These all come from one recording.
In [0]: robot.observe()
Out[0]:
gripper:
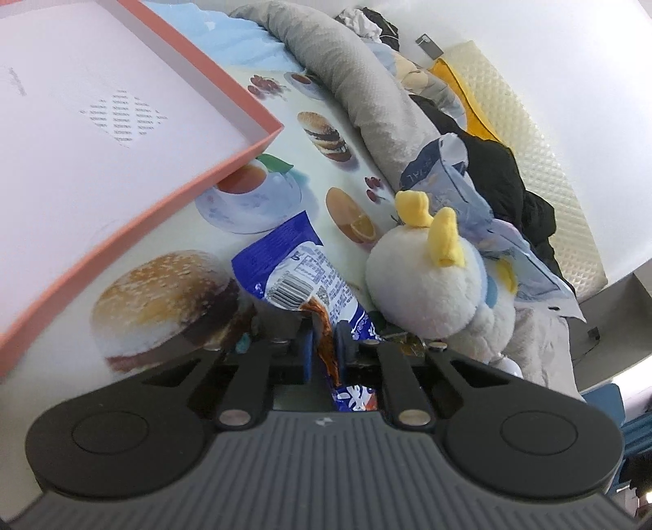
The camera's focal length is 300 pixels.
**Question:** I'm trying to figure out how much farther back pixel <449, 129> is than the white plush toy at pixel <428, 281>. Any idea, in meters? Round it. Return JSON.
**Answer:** {"result_m": 0.39}

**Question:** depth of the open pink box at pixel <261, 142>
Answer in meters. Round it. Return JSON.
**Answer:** {"result_m": 0.20}

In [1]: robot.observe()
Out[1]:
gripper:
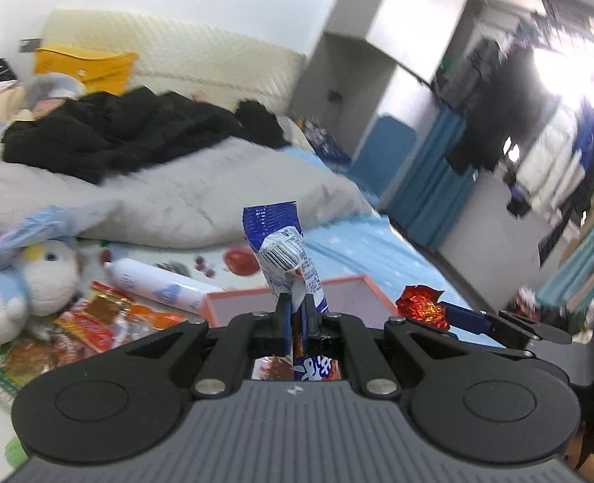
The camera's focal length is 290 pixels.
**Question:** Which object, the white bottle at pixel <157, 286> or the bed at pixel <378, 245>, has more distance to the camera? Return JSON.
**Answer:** {"result": "bed"}

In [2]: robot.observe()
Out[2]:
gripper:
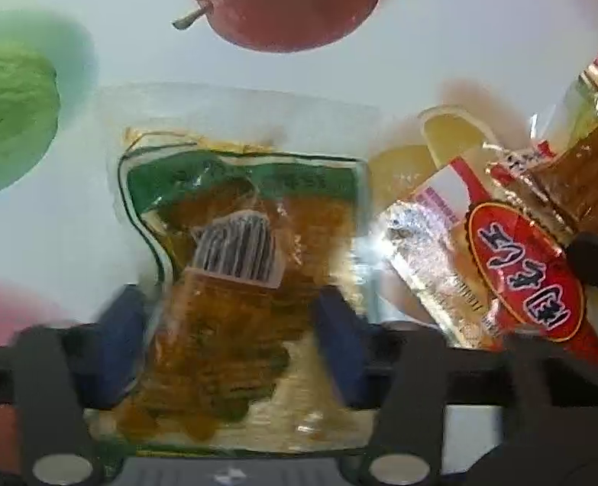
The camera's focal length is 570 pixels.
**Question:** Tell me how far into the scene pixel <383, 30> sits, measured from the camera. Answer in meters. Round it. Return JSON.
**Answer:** {"result_m": 0.22}

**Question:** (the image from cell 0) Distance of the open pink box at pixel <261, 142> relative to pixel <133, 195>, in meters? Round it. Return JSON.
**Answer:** {"result_m": 0.10}

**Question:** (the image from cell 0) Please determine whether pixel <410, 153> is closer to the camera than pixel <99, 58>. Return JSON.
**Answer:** {"result": false}

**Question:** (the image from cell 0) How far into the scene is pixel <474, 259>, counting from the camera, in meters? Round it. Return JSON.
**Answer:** {"result_m": 0.24}

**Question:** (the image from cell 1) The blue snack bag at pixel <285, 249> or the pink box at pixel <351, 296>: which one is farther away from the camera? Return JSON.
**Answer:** {"result": "pink box"}

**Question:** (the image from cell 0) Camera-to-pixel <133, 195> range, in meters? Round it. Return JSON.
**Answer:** {"result_m": 0.15}

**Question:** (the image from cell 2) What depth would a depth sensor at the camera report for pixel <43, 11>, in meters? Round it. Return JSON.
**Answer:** {"result_m": 0.21}

